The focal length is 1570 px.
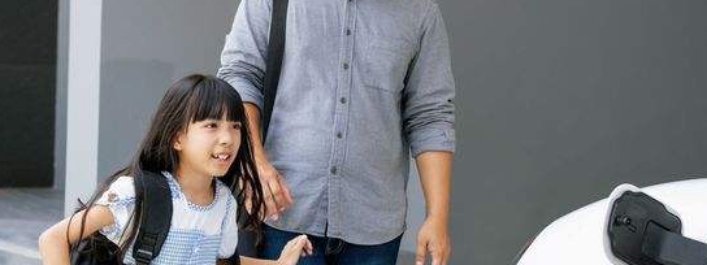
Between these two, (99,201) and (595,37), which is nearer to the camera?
(99,201)

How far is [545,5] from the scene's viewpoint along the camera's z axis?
255 inches

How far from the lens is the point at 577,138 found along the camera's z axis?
666cm

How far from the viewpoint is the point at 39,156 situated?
35.6 feet

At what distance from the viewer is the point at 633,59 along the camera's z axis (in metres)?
6.80

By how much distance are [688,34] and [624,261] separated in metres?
4.26

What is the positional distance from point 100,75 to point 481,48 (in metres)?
1.79

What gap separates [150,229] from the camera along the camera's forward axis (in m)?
3.43

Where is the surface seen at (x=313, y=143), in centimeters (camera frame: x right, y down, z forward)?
(-10, 3, 389)

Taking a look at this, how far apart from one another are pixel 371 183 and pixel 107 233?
0.75m

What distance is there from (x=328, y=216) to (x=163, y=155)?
0.51 meters

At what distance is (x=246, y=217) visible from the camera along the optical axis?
376 cm

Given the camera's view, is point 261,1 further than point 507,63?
No

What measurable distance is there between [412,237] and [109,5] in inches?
69.5

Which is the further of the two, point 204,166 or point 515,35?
point 515,35

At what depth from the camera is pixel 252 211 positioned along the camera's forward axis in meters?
3.71

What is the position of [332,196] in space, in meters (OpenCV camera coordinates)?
(-0.05, 0.16, 3.85)

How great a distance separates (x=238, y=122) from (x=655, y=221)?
3.37 ft

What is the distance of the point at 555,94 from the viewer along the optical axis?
6.55 metres

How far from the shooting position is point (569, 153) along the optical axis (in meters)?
6.64

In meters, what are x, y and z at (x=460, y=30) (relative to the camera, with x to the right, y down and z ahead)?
(0.42, -0.40, 6.22)
